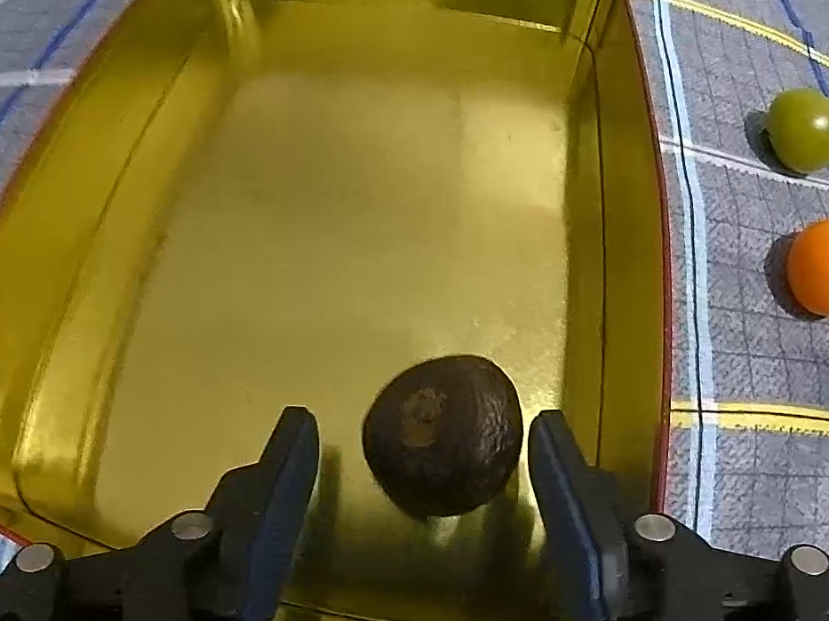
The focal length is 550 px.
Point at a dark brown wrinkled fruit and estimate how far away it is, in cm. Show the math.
Position in the image: (444, 429)
Edges: (428, 361), (459, 514)
Size in the image = sqrt((459 - 428)^2 + (514 - 361)^2) = 156 px
Real size: about 3.8 cm
Distance from the camera = focal length * real size / size in the image = 550 * 3.8 / 156 = 13.4 cm
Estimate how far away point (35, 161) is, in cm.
13.1
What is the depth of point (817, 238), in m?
0.152
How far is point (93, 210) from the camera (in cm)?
16.6
